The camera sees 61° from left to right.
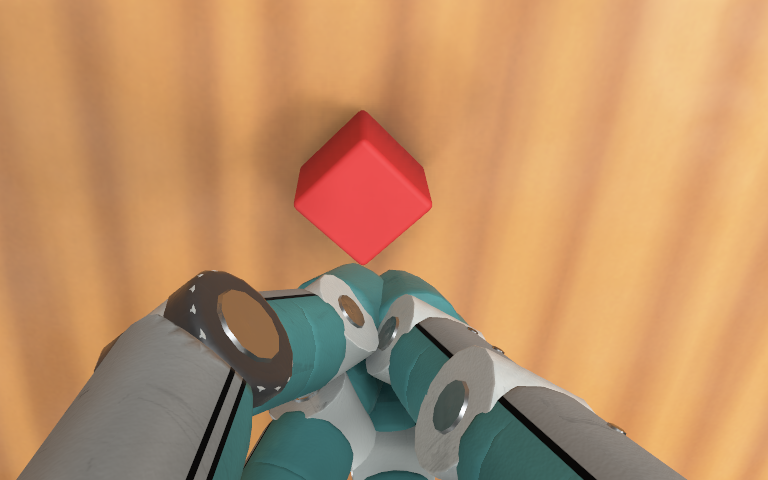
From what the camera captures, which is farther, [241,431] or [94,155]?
[94,155]

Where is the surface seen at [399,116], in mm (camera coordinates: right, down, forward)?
(5, -39, 207)

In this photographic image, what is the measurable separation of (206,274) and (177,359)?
0.049 ft

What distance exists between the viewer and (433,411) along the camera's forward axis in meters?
0.087

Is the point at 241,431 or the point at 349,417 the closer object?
the point at 241,431

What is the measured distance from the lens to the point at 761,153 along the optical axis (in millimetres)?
218

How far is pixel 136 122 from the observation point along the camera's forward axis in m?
0.204

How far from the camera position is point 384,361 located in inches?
4.41

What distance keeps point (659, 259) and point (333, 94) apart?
132 millimetres

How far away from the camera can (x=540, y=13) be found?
0.193m

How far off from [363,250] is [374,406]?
0.227 ft

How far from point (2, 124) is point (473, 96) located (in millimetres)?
148

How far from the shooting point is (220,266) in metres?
0.231

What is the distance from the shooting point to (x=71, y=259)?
22.7cm

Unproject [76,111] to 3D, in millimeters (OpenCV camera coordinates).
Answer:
(-96, -40, 202)

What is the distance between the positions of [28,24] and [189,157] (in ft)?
0.192

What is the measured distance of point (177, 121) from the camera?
20.5 cm

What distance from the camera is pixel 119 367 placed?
2.63 inches

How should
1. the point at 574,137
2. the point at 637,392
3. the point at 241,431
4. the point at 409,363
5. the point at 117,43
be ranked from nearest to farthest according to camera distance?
the point at 241,431
the point at 409,363
the point at 117,43
the point at 574,137
the point at 637,392

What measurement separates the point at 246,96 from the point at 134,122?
37mm

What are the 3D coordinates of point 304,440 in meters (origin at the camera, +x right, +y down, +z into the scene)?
(-0.014, 0.035, 0.111)

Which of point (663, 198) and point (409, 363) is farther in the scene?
point (663, 198)

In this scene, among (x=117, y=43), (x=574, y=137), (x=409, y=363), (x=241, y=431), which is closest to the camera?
(x=241, y=431)
